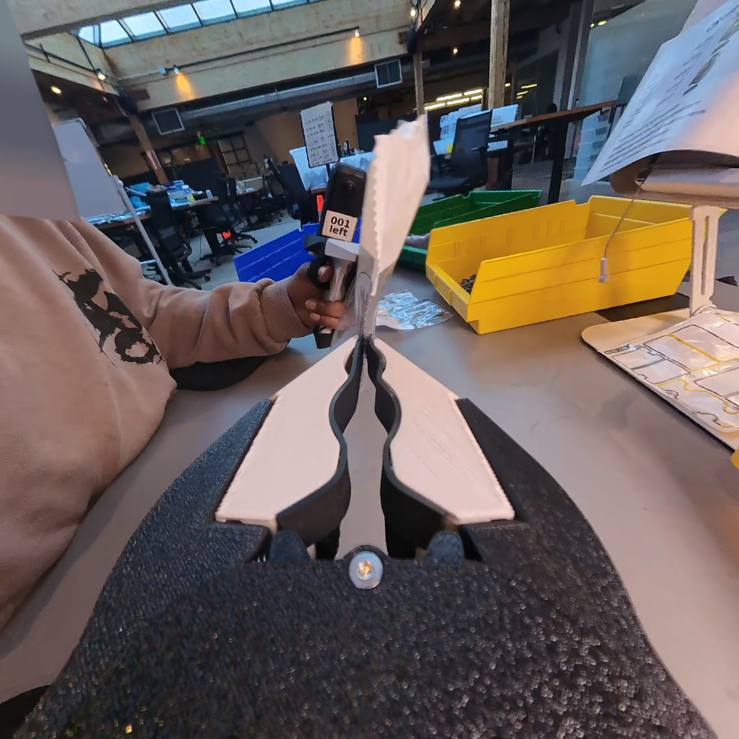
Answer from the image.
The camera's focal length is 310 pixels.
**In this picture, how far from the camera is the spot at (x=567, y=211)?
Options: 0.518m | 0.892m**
0.518m

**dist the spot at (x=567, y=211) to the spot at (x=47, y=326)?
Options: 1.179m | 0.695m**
0.695m

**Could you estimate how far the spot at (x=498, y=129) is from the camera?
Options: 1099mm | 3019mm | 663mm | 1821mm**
3019mm

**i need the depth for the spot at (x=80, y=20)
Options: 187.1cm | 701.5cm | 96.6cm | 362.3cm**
362.3cm

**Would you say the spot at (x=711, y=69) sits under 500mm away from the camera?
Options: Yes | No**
Yes

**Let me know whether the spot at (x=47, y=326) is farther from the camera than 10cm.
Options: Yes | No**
Yes

